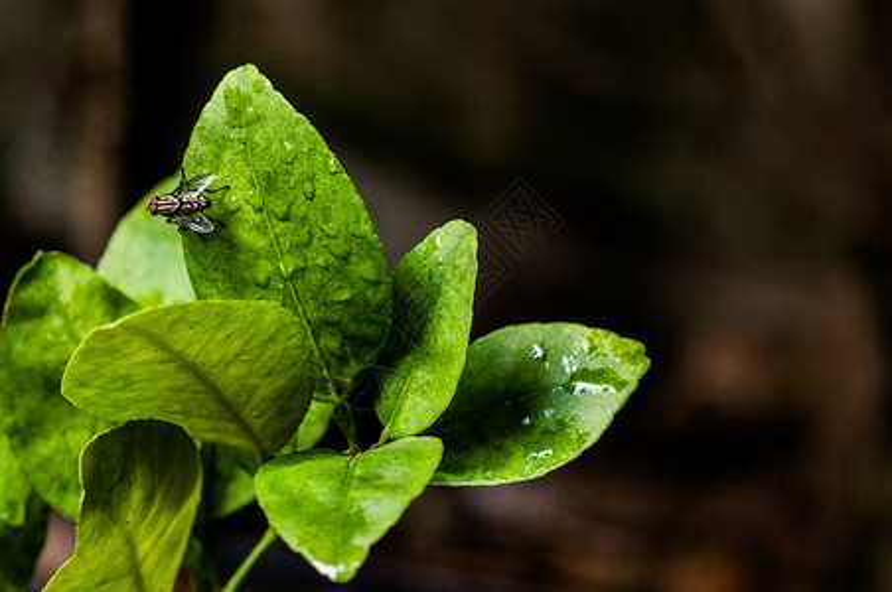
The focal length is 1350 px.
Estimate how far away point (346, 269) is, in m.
0.18
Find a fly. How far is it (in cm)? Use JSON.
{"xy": [186, 204], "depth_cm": 18.0}
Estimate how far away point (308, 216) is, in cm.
17.6
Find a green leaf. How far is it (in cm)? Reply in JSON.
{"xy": [289, 227], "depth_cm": 17.7}
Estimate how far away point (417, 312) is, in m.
0.18
